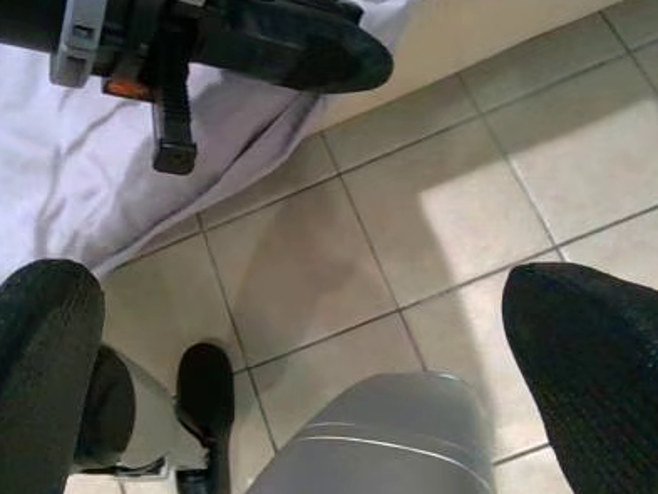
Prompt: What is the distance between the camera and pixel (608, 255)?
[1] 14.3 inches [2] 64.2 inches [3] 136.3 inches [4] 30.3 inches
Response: 4

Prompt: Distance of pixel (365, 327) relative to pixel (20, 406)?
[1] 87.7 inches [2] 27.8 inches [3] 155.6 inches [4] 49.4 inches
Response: 2

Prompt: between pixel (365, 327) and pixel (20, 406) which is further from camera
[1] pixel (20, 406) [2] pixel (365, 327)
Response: 2

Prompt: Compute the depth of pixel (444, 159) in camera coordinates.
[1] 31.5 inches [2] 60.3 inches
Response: 1

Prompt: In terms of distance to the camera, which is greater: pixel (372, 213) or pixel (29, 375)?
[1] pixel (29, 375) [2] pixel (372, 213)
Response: 2

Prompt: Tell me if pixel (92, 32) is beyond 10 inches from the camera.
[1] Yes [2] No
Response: 2

